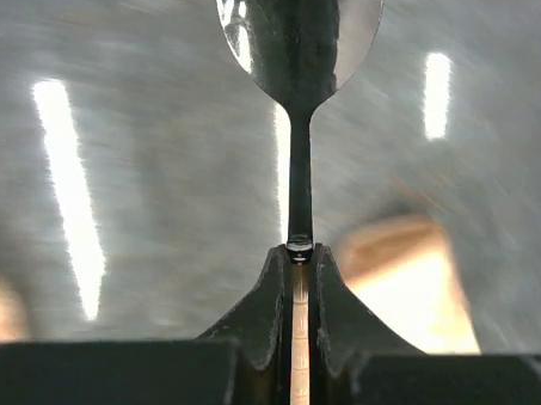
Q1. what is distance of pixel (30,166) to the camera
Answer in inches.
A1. The distance from the camera to pixel (30,166) is 10 inches.

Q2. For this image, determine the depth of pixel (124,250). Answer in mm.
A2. In camera coordinates, pixel (124,250) has a depth of 271 millimeters.

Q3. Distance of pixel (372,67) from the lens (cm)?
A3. Pixel (372,67) sits 27 centimeters from the camera.

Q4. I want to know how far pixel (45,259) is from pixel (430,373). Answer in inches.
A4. distance from pixel (45,259) to pixel (430,373) is roughly 10 inches

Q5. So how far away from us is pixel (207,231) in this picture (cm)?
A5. The range from the camera to pixel (207,231) is 28 centimeters.

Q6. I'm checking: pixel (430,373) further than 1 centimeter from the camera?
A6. Yes.

